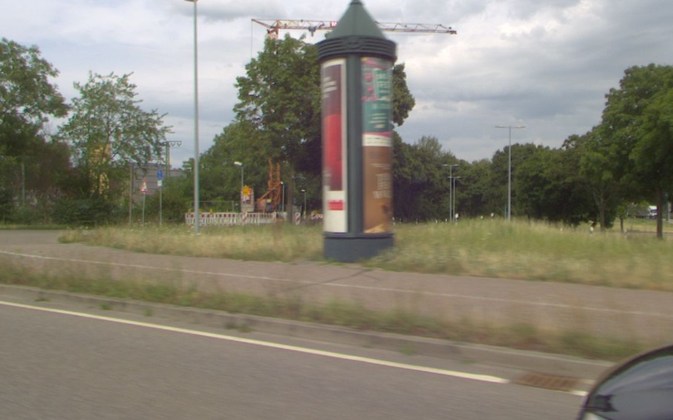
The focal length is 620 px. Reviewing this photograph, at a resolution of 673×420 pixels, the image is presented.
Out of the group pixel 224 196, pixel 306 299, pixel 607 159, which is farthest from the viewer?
pixel 224 196

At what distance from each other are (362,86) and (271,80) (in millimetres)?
27750

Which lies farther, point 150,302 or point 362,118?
point 362,118

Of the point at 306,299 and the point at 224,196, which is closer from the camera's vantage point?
the point at 306,299

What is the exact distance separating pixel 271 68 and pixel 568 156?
35993 millimetres

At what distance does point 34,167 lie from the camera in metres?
37.1

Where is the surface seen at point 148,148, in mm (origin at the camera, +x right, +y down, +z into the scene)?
(-12096, -3844, 40902)

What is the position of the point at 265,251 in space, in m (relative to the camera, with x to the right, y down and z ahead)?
(-1.51, 0.84, 13.49)

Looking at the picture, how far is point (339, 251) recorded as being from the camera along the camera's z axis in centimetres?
1263

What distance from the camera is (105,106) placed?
3732 cm

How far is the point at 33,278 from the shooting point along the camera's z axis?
10511mm

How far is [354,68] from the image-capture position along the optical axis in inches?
487

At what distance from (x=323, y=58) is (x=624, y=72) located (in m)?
44.6

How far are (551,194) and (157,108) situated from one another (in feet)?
154

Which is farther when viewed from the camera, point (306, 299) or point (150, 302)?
point (150, 302)

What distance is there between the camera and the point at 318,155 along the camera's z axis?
43.2 metres

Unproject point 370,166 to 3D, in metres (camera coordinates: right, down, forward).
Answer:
(0.69, -0.84, 12.50)

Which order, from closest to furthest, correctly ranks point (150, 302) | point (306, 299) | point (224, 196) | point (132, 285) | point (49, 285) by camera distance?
point (306, 299) < point (150, 302) < point (132, 285) < point (49, 285) < point (224, 196)

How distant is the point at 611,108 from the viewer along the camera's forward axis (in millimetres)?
48796

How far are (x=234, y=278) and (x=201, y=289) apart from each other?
5.62 feet

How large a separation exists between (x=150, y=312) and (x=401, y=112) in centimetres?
3840

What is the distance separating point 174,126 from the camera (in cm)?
4176

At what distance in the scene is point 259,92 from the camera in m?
40.3
